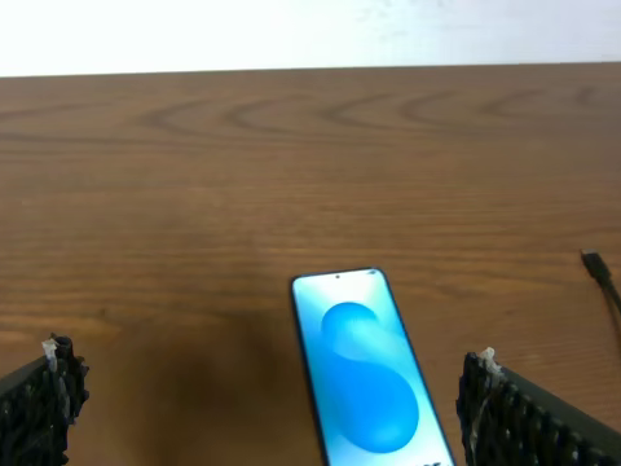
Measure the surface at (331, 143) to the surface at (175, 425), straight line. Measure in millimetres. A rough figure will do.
309 millimeters.

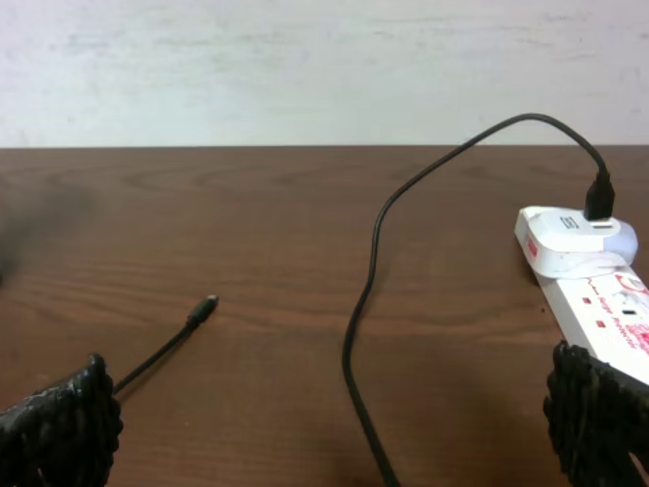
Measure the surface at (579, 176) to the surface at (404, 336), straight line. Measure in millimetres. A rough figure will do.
326 millimeters.

